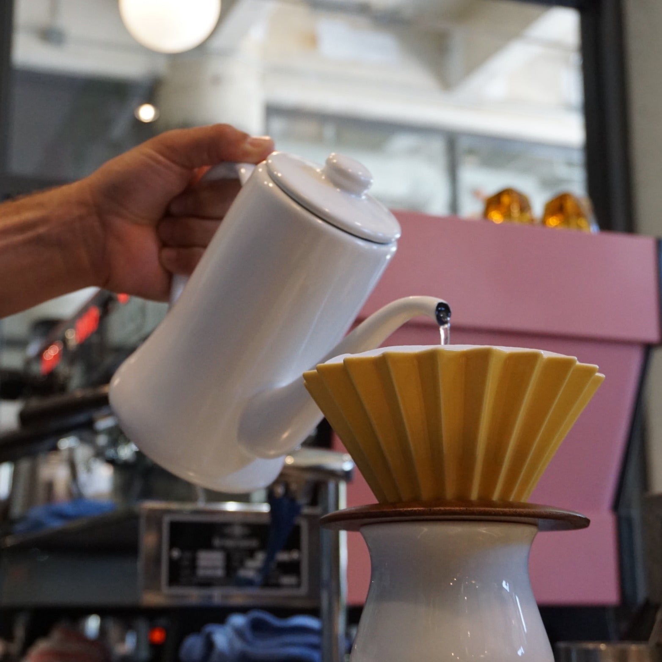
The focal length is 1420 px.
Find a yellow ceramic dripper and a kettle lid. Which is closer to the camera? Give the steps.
Yellow ceramic dripper: pixel (452, 416), depth ≈ 60.5 cm
Kettle lid: pixel (336, 194), depth ≈ 74.4 cm
Comparison: 60.5 < 74.4
Answer: yellow ceramic dripper
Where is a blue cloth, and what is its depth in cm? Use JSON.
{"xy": [59, 514], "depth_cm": 151.2}
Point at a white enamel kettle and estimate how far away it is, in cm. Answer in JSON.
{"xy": [263, 324], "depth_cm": 74.8}
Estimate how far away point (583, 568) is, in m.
1.218
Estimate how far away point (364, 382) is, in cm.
61.0
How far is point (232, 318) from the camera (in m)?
0.752
